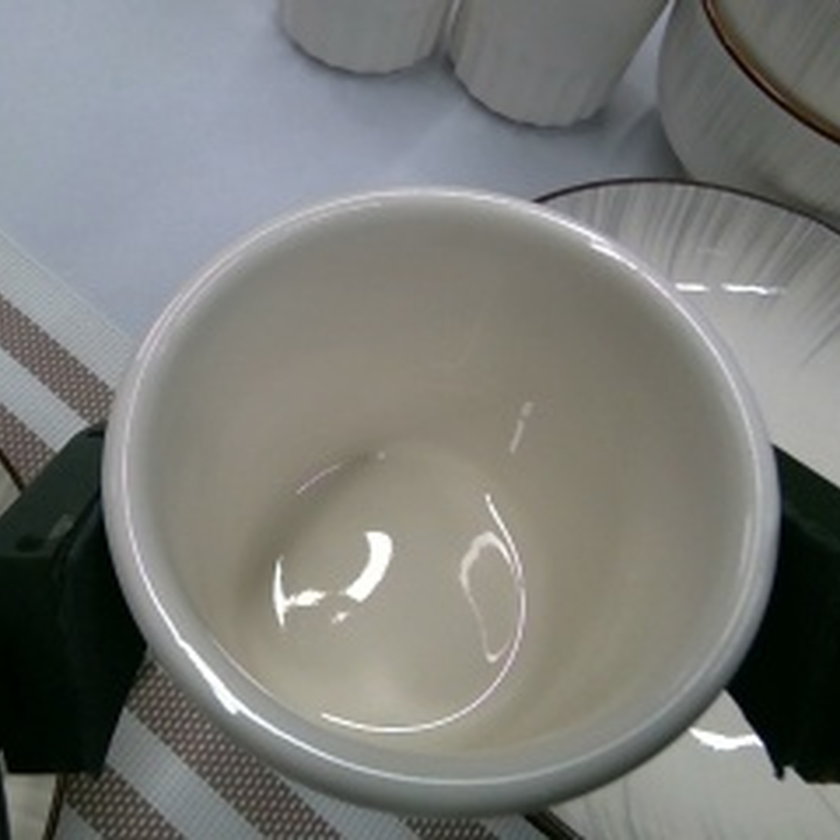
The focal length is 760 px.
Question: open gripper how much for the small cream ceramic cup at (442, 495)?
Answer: 6.3 cm.

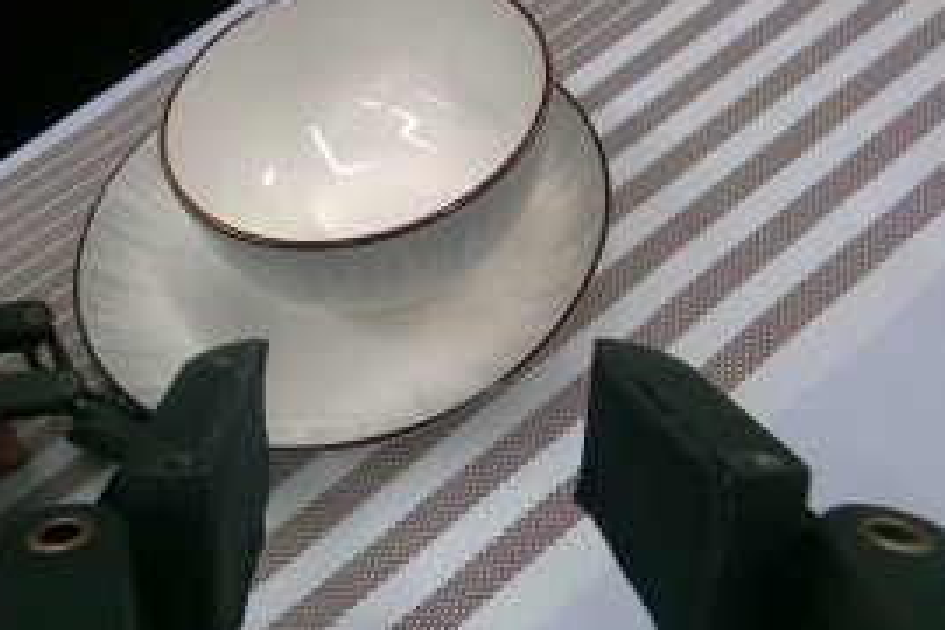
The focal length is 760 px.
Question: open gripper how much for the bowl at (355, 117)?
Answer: 11.1 cm.

